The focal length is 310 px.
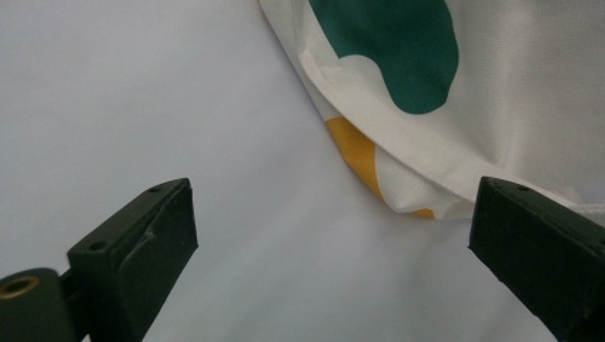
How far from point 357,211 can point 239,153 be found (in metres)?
0.087

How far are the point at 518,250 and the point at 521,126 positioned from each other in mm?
89

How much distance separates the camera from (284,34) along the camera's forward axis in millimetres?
219

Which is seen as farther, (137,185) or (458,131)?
(137,185)

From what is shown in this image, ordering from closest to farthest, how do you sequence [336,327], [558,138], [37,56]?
[558,138]
[336,327]
[37,56]

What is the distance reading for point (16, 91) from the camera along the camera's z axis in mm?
206

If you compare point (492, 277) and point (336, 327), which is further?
point (492, 277)

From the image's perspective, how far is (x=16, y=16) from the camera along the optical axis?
22.9cm

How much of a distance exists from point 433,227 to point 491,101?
3.78 inches

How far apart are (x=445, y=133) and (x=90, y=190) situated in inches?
8.15

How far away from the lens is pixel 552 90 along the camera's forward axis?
0.438ft

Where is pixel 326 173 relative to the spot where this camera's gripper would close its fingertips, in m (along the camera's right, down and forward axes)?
(0.006, -0.006, 0.095)

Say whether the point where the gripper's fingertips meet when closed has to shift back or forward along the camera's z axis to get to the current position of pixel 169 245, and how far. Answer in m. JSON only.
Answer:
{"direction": "back", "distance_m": 0.033}

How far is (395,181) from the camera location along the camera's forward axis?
164 mm

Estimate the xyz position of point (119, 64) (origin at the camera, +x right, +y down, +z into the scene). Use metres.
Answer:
(-0.133, -0.077, 0.222)

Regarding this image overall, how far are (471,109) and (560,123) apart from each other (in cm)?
3.8

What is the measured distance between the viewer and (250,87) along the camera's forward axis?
0.741ft

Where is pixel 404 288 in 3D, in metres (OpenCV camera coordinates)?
(0.062, 0.072, 0.188)

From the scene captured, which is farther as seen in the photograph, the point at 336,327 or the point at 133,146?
the point at 133,146

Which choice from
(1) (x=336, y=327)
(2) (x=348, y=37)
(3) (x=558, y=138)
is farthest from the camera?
(2) (x=348, y=37)

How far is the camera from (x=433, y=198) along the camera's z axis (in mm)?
151

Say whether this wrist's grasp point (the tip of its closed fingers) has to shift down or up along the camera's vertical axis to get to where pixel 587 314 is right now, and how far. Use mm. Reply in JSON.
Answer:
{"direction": "down", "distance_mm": 21}

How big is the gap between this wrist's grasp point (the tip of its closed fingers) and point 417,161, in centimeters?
6.6

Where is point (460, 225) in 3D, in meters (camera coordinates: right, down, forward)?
(0.105, 0.036, 0.206)

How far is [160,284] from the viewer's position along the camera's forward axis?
76 millimetres

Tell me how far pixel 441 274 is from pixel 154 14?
282mm

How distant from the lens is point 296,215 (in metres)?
0.196
